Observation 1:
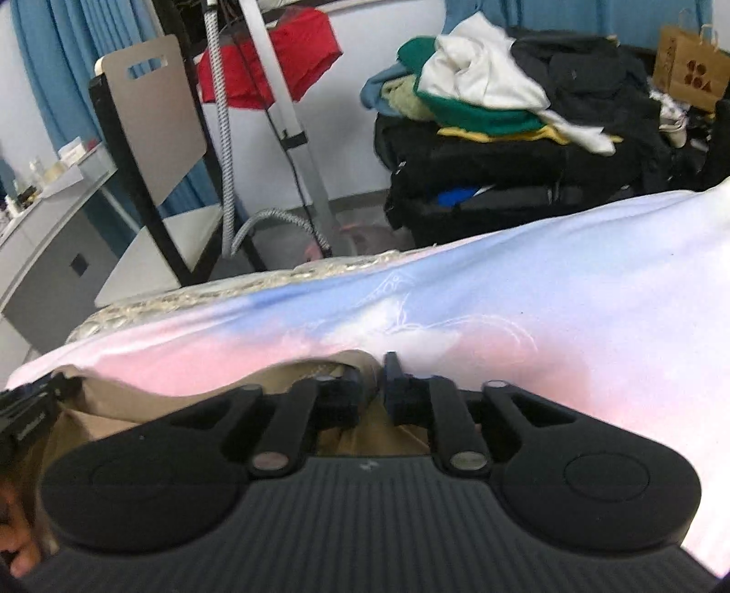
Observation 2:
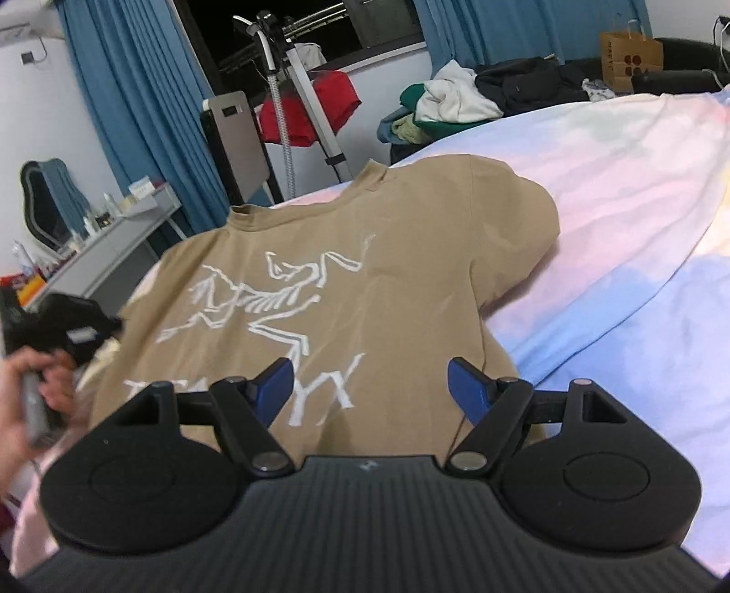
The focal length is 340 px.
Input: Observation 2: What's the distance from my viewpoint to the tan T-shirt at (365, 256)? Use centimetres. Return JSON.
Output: {"result_cm": 32.3}
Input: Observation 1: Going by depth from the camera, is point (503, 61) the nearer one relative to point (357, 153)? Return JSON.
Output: {"result": true}
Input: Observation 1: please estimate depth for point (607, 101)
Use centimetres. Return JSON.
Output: {"result_cm": 57.3}
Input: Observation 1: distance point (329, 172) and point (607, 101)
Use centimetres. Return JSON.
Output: {"result_cm": 104.8}
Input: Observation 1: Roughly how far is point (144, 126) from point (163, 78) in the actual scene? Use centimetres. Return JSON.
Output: {"result_cm": 14.8}
